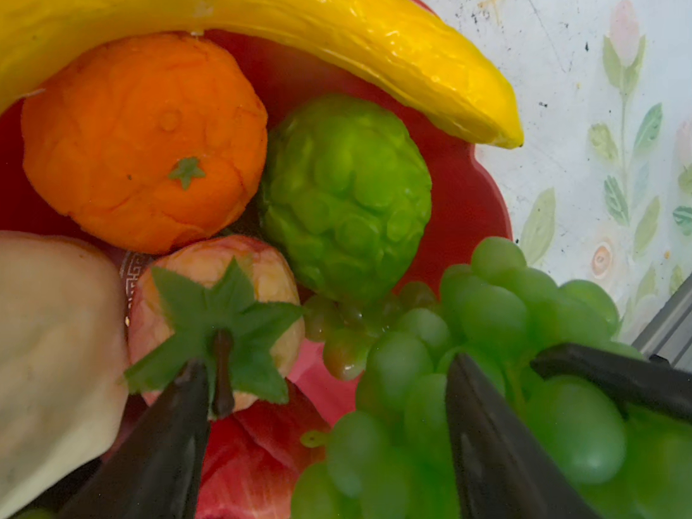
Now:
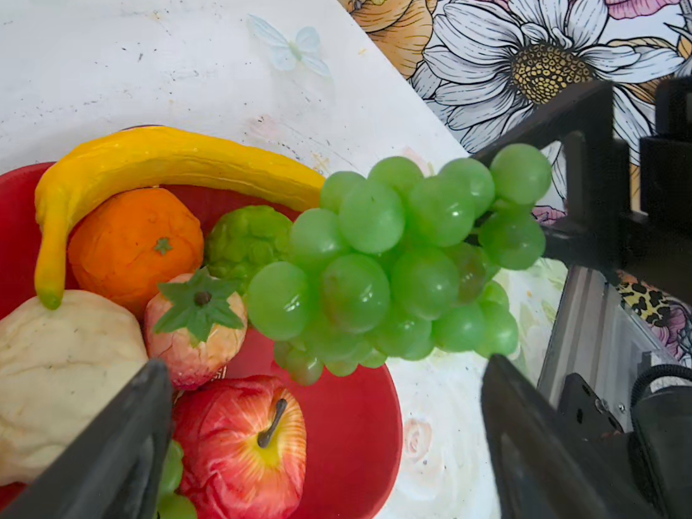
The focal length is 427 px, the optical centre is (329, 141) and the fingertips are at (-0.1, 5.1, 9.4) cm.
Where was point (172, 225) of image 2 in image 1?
[209, 138]
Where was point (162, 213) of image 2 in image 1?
[193, 112]
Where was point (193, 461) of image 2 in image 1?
out of view
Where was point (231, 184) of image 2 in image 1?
[344, 63]
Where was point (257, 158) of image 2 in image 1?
[403, 32]
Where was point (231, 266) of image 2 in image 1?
[301, 233]
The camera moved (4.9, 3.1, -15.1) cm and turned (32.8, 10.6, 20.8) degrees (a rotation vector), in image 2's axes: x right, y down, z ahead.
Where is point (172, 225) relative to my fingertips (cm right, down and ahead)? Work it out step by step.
Same point in image 1: (209, 138)
Lens distortion: small
Without the rotation = (209, 138) rotated by (-32.8, -10.6, -20.8) degrees = (141, 499)
Shift in y = 499 - 225 = 274 px
Pixels from centre = 499 - 141 = 358 px
Depth = (focal length * move down - pixels from centre * move ahead) / shift = (427 * 3.1 - 358 * (-15.1)) / 274 = (1323.7 - (-5405.8)) / 274 = 6729.5 / 274 = 24.6 cm
Right of the camera ≈ -9.1 cm
Down from the camera ≈ 4.6 cm
From the fingertips = (right, down, depth) - fingertips = (-9.1, 4.6, 24.6) - (-0.1, 5.1, 9.4) = (-9.0, -0.5, 15.2) cm
Is that point where the fingertips would close? no
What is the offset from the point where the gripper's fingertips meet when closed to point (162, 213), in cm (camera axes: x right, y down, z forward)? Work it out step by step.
Same point in image 1: (193, 112)
Lens distortion: small
Without the rotation = (193, 112) rotated by (-32.8, -10.6, -20.8) degrees = (114, 470)
Shift in y = 470 - 213 = 257 px
Pixels from centre = 470 - 141 = 329 px
Depth = (focal length * move down - pixels from centre * move ahead) / shift = (427 * 3.1 - 329 * (-15.1)) / 257 = (1323.7 - (-4967.9)) / 257 = 6291.6 / 257 = 24.5 cm
Right of the camera ≈ -9.6 cm
Down from the camera ≈ 3.9 cm
From the fingertips = (right, down, depth) - fingertips = (-9.6, 3.9, 24.5) - (-0.1, 5.1, 9.4) = (-9.5, -1.2, 15.1) cm
Is that point where the fingertips would close? no
